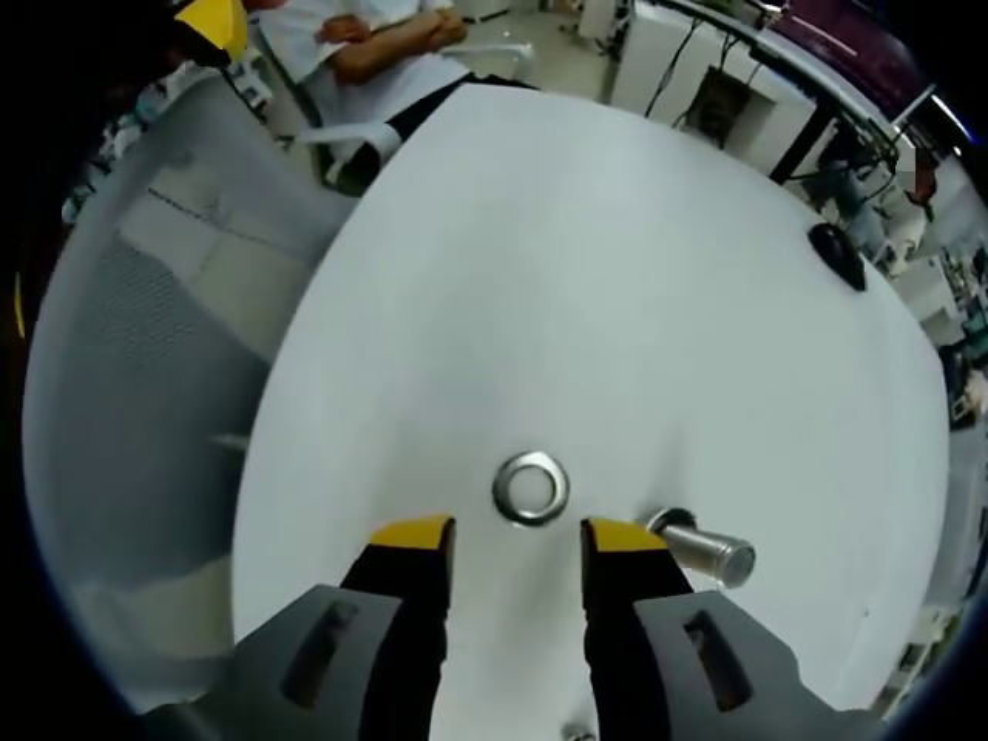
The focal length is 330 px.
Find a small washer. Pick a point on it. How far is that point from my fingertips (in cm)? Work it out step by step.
Where the fingertips would meet: at (517, 522), depth ≈ 12.5 cm
Small washer: at (530, 517), depth ≈ 14.4 cm
Forward = object depth - fingertip depth = 14.4 - 12.5 = 1.9 cm
Right of the fingertips ≈ 0.7 cm
Down from the fingertips ≈ 0.6 cm
Distance = sqrt(forward^2 + right^2 + down^2) = sqrt(1.9^2 + 0.7^2 + 0.6^2) = 2.1 cm
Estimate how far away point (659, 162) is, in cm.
22.1
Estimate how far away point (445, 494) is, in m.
0.15
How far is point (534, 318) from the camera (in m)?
0.17
